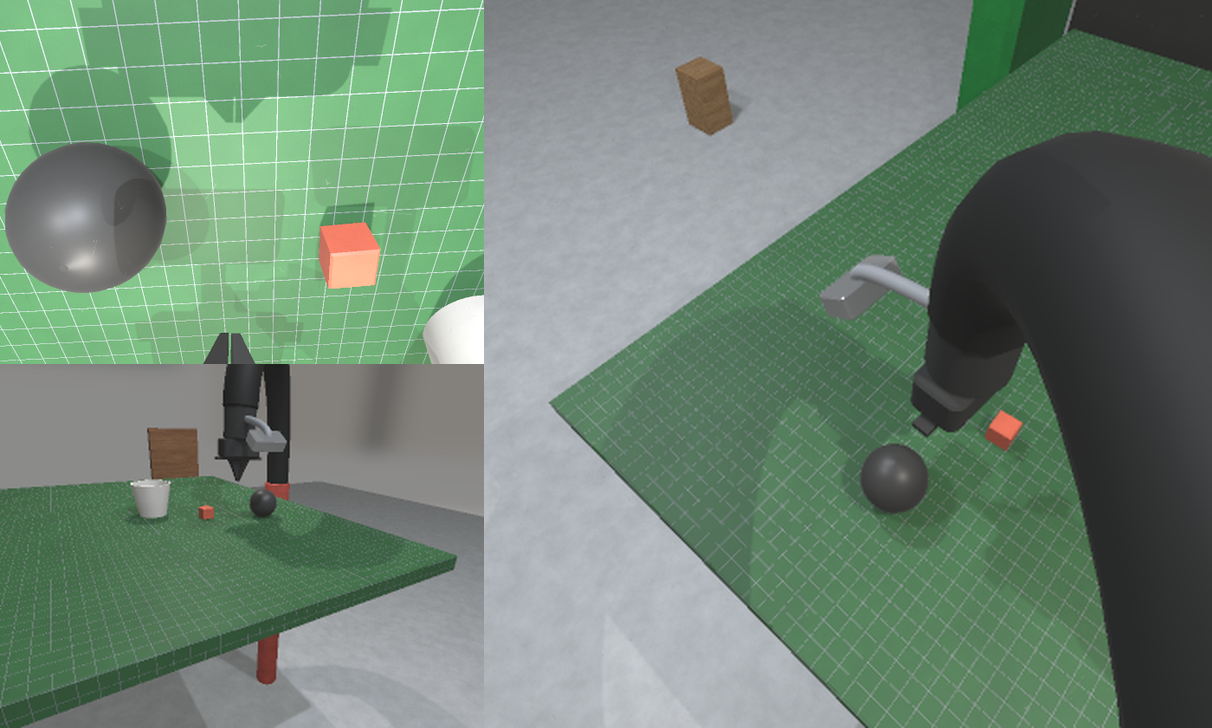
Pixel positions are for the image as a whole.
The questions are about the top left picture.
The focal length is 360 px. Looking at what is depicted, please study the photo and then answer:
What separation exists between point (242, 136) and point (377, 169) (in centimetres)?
7.6

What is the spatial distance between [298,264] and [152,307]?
0.103 m

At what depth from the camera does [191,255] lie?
0.720 feet

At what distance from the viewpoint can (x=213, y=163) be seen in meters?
0.188

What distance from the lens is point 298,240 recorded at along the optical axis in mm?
217

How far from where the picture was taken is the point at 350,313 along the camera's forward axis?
0.828ft

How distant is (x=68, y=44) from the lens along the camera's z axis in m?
0.157

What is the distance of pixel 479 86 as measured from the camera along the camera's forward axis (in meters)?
0.174

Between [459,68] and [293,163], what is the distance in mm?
87

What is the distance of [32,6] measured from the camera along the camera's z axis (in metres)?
0.149

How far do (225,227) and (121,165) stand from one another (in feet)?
0.269

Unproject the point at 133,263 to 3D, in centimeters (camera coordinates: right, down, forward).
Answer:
(-4.5, 3.3, 14.6)

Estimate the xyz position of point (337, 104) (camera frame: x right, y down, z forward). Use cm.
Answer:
(4.6, -3.7, 17.6)

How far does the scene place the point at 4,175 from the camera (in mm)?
187

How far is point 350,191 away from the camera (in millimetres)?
201

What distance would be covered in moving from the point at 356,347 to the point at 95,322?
193 millimetres

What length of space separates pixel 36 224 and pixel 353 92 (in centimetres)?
14.7

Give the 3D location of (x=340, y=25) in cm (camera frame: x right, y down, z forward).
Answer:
(4.3, -6.8, 15.8)
